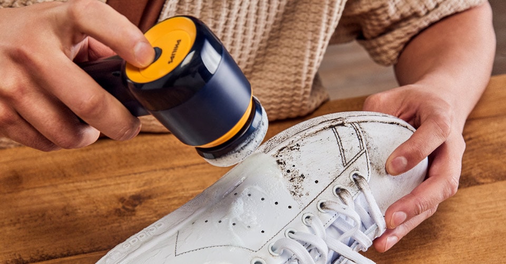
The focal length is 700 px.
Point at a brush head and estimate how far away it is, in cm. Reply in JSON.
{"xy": [239, 140], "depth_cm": 46.9}
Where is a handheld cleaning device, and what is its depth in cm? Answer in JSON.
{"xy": [189, 90], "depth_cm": 43.5}
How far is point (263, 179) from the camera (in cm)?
56.0
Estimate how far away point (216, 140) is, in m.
0.461
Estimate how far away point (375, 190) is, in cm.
57.2
